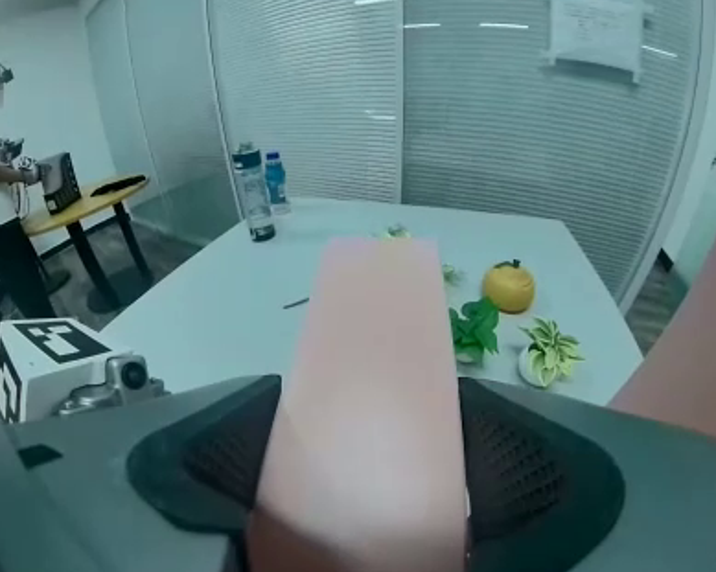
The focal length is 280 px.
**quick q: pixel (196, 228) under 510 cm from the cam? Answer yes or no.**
yes

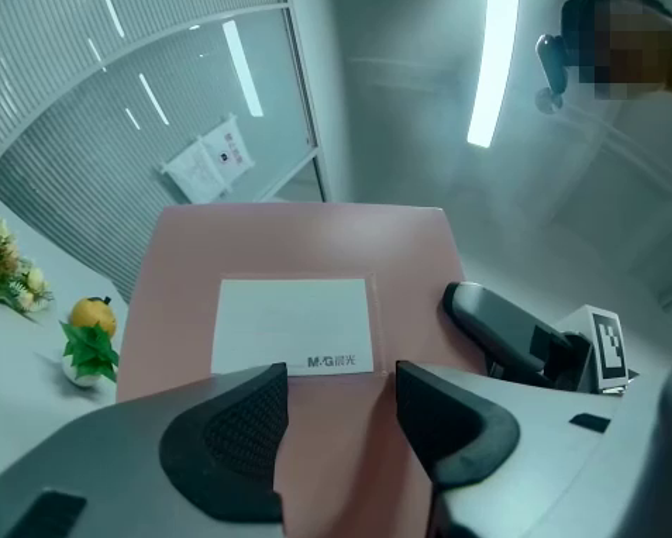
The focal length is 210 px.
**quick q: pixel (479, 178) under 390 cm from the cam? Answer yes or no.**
yes

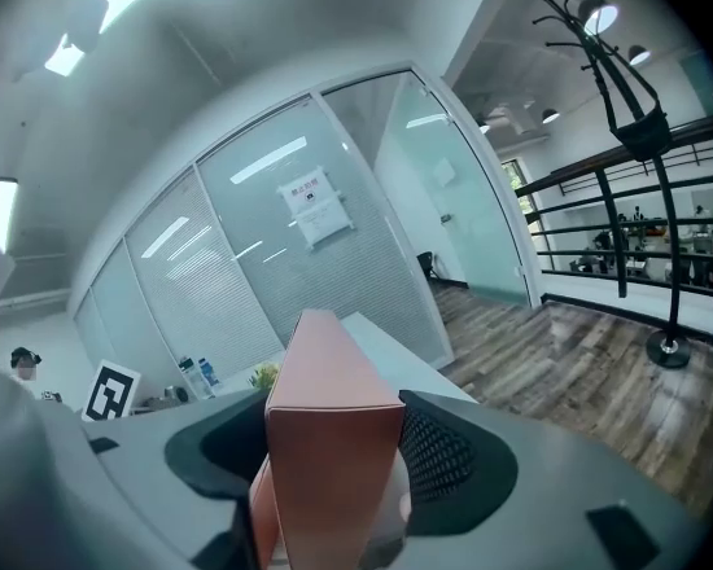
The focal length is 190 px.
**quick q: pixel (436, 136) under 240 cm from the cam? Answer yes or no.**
yes

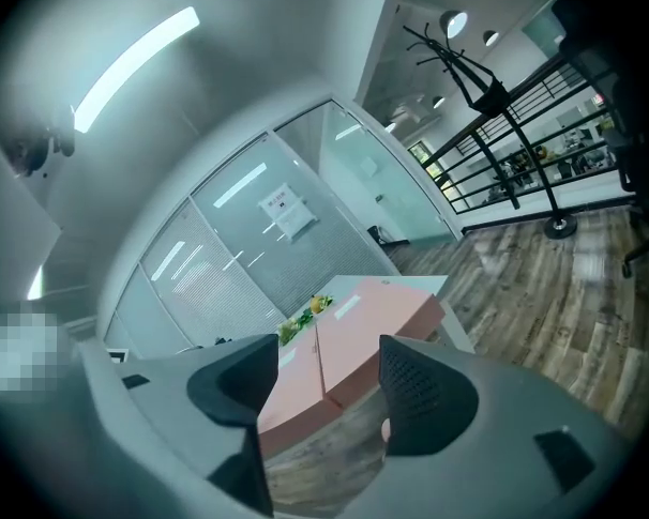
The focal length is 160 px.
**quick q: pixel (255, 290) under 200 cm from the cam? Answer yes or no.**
yes

